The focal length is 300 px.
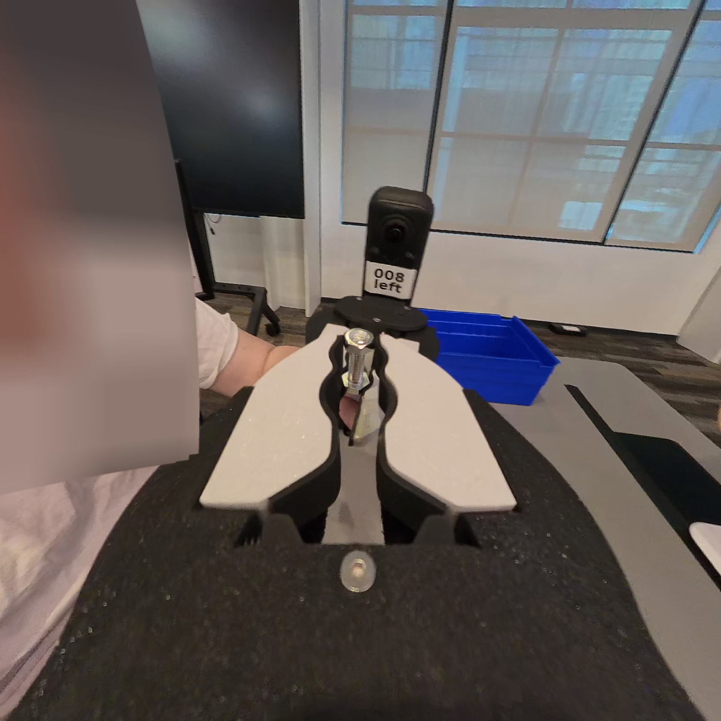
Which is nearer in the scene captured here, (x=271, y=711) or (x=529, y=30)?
(x=271, y=711)

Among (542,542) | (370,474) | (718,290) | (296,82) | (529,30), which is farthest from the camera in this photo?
(718,290)

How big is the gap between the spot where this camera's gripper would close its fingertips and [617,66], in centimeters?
331.0

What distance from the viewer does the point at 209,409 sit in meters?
1.51

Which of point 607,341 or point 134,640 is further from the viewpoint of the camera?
point 607,341

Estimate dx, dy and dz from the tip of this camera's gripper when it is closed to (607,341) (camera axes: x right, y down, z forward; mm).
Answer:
(2224, -165, 2585)

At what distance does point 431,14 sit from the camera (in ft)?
6.85

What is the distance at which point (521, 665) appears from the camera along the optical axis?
4.0cm

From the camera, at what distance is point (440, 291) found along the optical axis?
2911 millimetres

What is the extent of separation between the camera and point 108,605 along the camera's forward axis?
0.156 feet

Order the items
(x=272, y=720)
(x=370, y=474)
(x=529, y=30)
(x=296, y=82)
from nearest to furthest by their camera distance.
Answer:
(x=272, y=720) → (x=370, y=474) → (x=296, y=82) → (x=529, y=30)

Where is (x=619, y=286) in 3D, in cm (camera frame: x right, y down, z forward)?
(228.3, -65.3, 266.4)

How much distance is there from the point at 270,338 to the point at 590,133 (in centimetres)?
286.7

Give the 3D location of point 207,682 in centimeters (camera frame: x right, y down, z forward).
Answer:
(-1.9, 4.0, 3.8)

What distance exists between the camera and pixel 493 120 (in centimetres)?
231.1

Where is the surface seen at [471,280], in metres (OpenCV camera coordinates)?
(1.034, -0.746, 2.828)

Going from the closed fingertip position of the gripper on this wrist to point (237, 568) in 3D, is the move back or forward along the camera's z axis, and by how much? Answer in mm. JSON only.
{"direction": "back", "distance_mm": 94}

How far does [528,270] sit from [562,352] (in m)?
0.79

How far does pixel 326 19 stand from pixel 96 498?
313.5 centimetres

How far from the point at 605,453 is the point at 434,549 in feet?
1.86

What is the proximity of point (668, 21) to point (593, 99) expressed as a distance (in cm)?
49.3

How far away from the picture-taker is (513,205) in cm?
255.6

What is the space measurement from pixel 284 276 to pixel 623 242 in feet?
9.71

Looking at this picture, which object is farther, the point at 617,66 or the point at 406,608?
the point at 617,66

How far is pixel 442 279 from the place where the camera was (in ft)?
9.35

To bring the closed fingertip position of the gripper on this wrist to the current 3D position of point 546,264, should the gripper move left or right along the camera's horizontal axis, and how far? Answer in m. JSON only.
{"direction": "right", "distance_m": 1.639}

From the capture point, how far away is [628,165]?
7.631 feet
